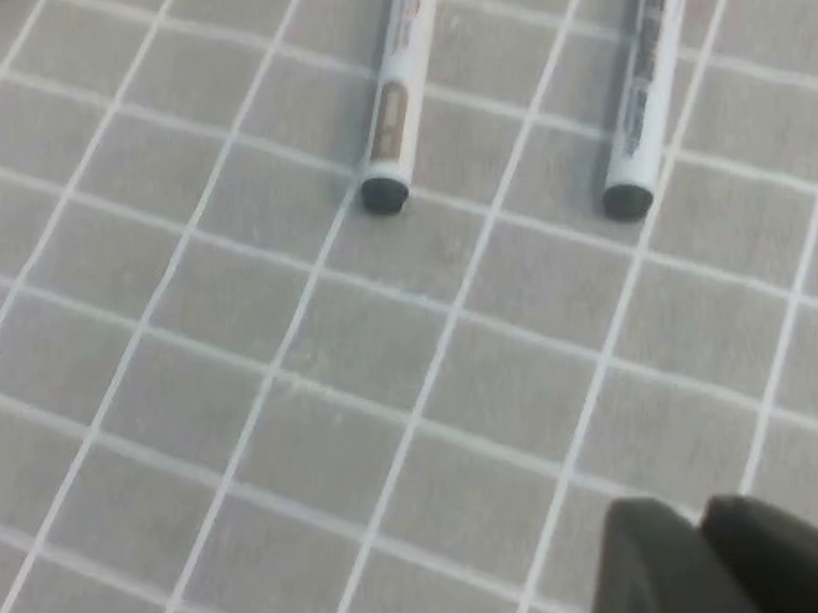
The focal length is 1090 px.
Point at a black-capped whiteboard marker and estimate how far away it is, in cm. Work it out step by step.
Position in the image: (384, 190)
Edges: (381, 72), (424, 79)
Span in pixels = √((424 − 381)² + (79 − 72)²) = 44 px
True span ≈ 1.5 cm
Distance = focal length × true span / span in pixels = 1090 × 1.5 / 44 = 37.2 cm
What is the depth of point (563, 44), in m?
0.39
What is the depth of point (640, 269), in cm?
35.0
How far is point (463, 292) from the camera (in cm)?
35.5
